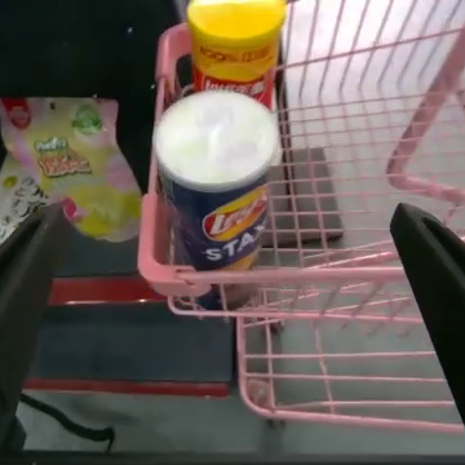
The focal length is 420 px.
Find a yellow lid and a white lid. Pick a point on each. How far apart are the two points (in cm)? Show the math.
Yellow lid: at (225, 20), depth ≈ 29.7 cm
White lid: at (216, 129), depth ≈ 23.4 cm
Difference across the image ≈ 9.4 cm
Depth difference = 29.7 − 23.4 = 6.3 cm
Total distance = √(difference across the image² + depth difference²) = √(9.4² + 6.3²) = 11.3 cm
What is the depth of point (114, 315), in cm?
98.8
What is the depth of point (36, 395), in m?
1.04
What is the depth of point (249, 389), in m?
0.86
